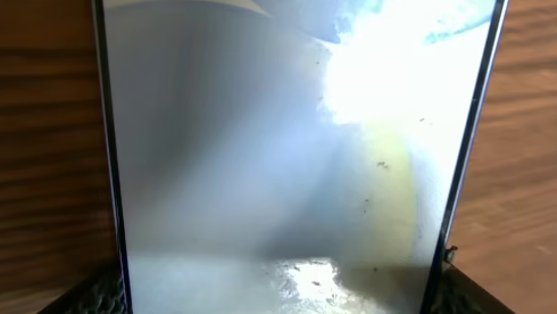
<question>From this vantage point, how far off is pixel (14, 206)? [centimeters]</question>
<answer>8.3 cm</answer>
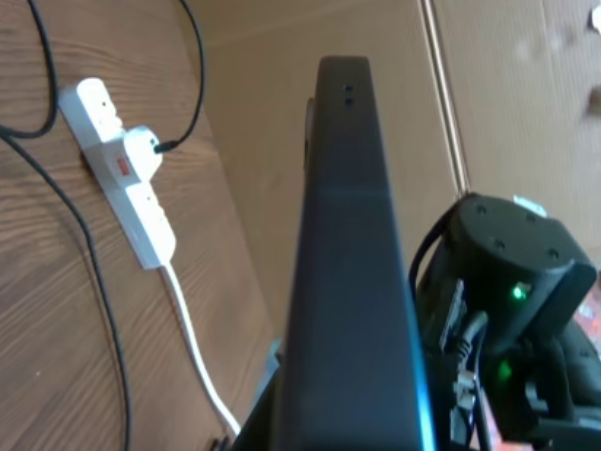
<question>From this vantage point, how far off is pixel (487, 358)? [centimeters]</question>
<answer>26.0 cm</answer>
